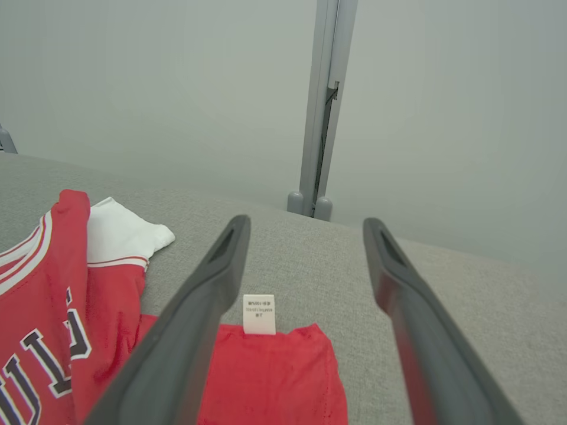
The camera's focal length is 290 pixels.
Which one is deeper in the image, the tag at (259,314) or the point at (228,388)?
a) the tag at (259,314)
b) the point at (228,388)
a
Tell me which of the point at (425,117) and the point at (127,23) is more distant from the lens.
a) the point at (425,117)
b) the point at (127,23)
b
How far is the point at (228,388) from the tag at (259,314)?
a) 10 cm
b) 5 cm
b
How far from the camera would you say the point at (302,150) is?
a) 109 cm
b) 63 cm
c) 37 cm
b
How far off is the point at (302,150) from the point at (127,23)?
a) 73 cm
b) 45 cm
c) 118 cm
b
